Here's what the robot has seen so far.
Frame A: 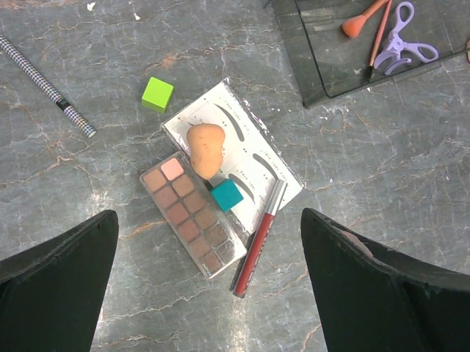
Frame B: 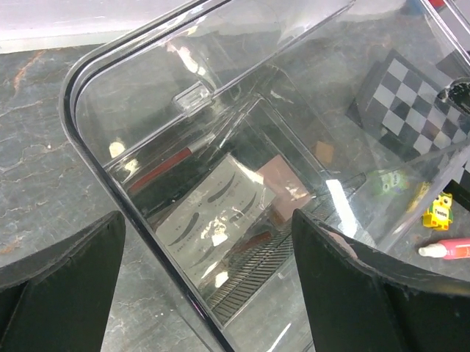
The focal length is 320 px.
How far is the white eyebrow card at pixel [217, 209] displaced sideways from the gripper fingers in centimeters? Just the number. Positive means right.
0.8
